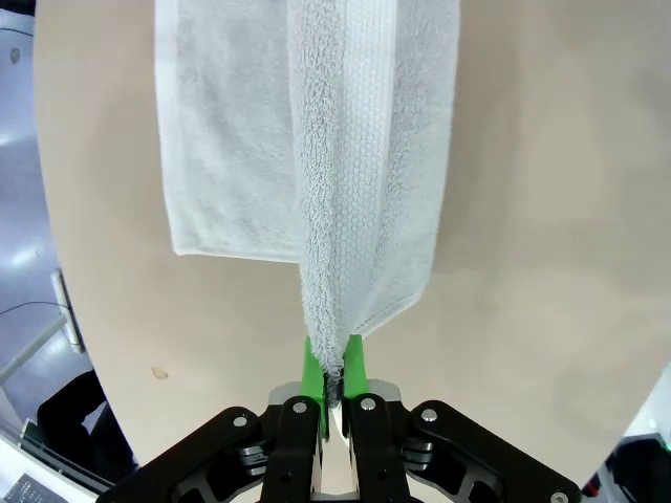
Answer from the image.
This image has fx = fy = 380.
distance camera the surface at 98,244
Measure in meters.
Depth: 0.290 meters.
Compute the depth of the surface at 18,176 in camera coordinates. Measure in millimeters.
Roughly 1343 millimeters from the viewpoint.
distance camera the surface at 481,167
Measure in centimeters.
Somewhere near 21.7 centimeters.
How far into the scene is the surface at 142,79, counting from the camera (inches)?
Looks like 8.8 inches.
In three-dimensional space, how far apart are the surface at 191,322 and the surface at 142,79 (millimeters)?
About 199 millimeters.
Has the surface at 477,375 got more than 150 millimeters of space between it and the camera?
Yes.
